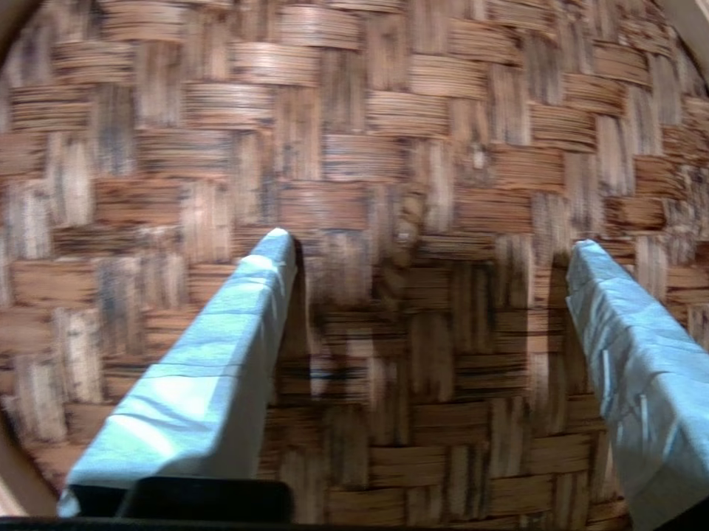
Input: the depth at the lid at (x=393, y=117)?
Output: About 14.5 cm
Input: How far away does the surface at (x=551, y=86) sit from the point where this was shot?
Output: About 15.0 cm
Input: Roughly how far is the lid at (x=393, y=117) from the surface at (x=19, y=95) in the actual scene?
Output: About 10.8 cm
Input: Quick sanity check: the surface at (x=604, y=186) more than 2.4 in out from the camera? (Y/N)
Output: Y
